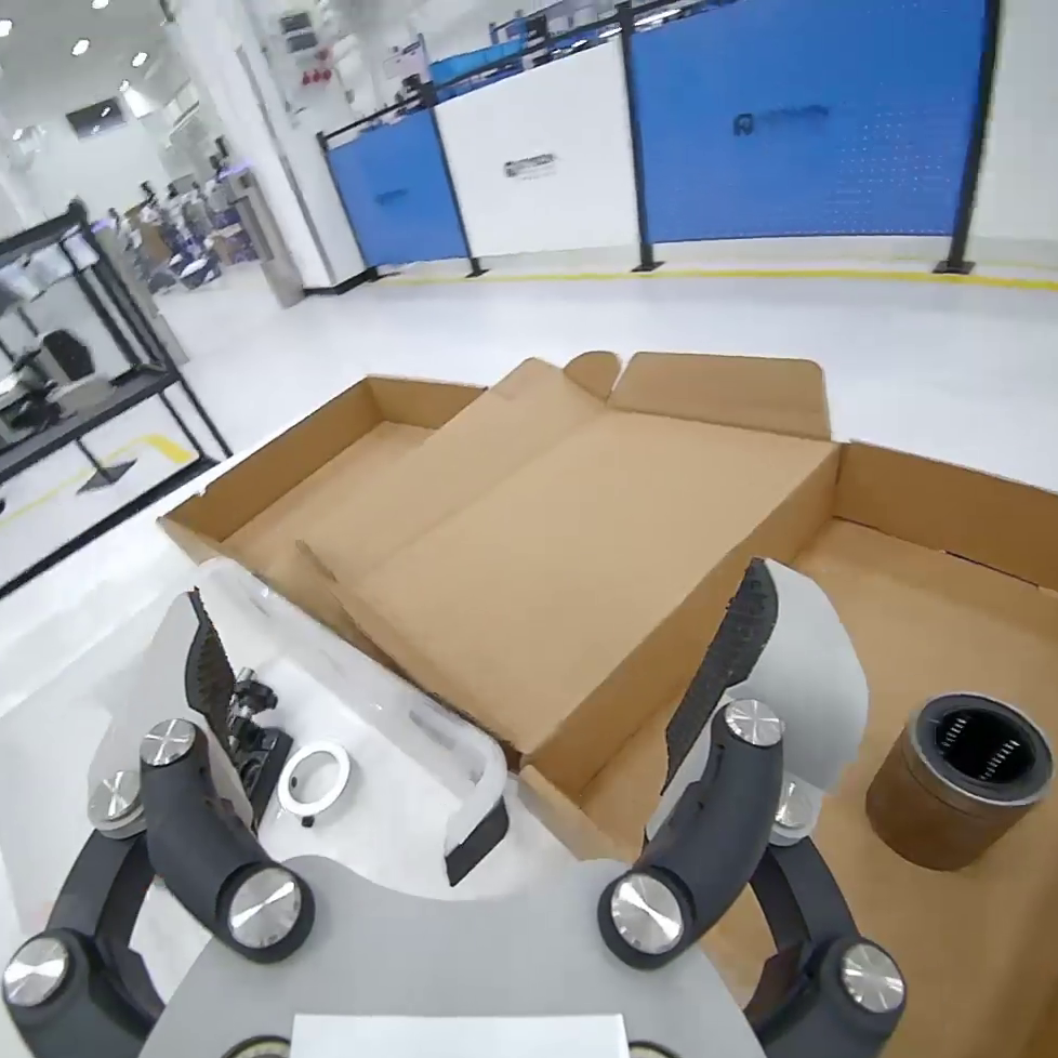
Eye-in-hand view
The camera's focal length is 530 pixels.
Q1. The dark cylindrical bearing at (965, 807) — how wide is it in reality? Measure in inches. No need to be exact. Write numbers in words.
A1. Two inches

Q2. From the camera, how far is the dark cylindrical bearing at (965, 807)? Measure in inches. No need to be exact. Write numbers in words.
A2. Seven inches

